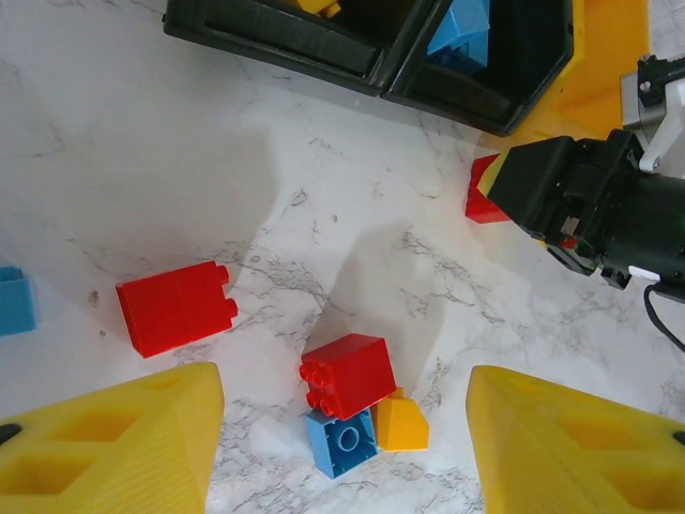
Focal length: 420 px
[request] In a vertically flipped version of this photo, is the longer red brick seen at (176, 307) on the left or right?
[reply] left
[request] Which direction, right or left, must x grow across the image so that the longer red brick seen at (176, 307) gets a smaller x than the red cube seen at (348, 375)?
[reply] right
